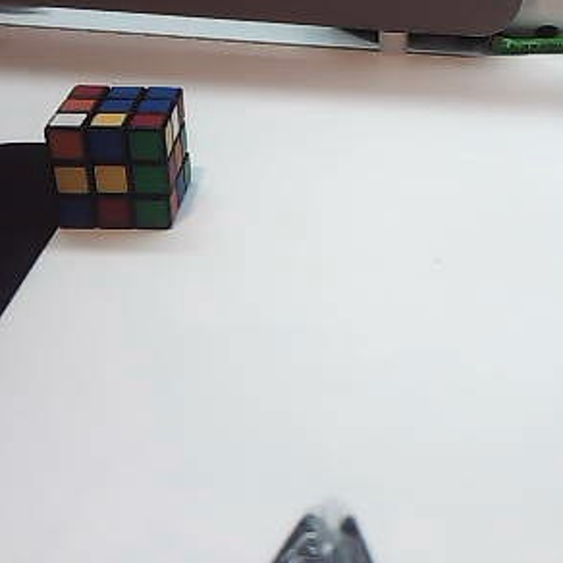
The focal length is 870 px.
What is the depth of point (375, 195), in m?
0.499
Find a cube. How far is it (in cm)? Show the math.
Position in the image: (118, 141)
Edges: (117, 87), (117, 228)
Span in pixels = 228 - 87 = 141 px
Actual span ≈ 7.6 cm
Distance from the camera = focal length * actual span / span in pixels = 870 * 7.6 / 141 = 46.9 cm
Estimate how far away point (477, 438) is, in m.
0.330
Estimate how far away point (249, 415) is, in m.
0.337
